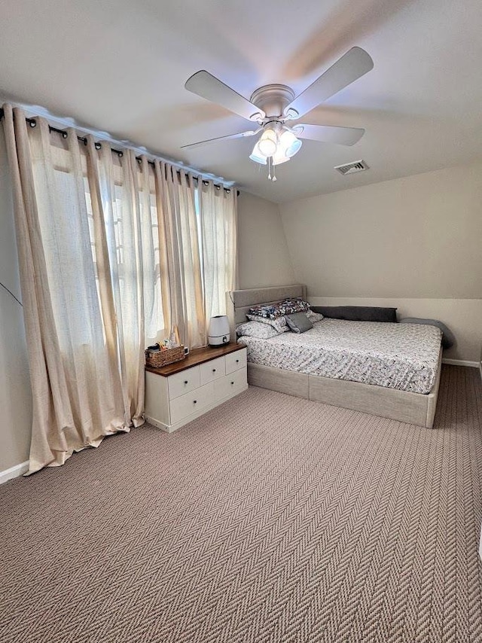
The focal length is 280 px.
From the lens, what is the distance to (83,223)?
7.14 ft

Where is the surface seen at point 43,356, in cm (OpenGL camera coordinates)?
(-139, -25, -199)

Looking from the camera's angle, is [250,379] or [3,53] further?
[250,379]

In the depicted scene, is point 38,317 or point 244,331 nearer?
point 38,317

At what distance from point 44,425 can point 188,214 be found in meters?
2.30

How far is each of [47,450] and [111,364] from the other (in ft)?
2.42

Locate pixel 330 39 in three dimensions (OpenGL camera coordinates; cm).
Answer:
(44, 139, -140)

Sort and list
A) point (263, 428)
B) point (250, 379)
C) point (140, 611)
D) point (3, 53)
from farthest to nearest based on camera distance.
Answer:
point (250, 379) → point (263, 428) → point (3, 53) → point (140, 611)

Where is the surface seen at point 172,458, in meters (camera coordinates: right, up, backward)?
(-0.52, -1.04, -2.15)

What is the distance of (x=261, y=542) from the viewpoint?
4.78ft

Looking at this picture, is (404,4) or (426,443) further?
(426,443)

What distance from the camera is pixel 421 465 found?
6.50 feet

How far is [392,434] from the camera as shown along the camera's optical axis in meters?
2.39

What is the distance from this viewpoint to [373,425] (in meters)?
2.53

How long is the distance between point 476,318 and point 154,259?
4293mm

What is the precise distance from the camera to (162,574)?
1.31 metres

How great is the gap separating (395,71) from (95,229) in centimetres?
226

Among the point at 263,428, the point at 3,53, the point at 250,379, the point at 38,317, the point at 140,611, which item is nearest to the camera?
the point at 140,611

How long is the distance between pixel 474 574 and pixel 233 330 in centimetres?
275

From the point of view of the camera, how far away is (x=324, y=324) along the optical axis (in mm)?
4168

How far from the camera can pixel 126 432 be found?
2.52 meters

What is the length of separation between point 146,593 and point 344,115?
3037 mm

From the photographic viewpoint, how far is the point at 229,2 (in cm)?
120
